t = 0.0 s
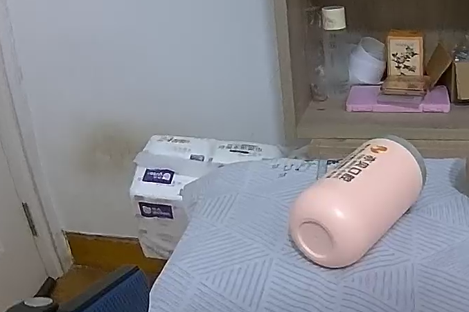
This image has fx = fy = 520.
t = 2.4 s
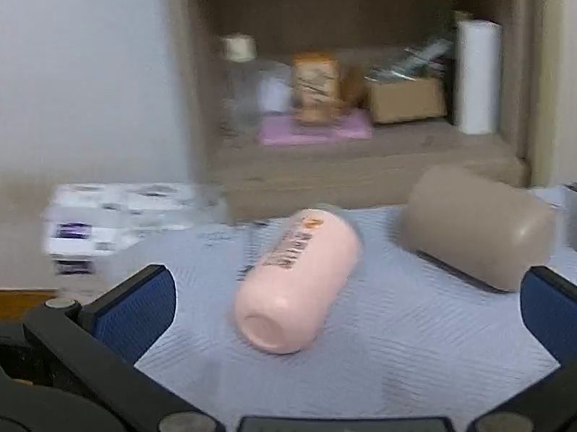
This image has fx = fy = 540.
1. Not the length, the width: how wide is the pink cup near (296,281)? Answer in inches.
Approximately 2.5 inches.
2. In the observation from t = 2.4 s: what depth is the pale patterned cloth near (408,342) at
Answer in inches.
Approximately 13.8 inches.
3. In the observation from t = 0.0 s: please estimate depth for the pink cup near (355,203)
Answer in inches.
Approximately 13.4 inches.
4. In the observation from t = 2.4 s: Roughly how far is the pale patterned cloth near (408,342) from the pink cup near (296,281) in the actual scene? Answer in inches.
Approximately 3.5 inches.
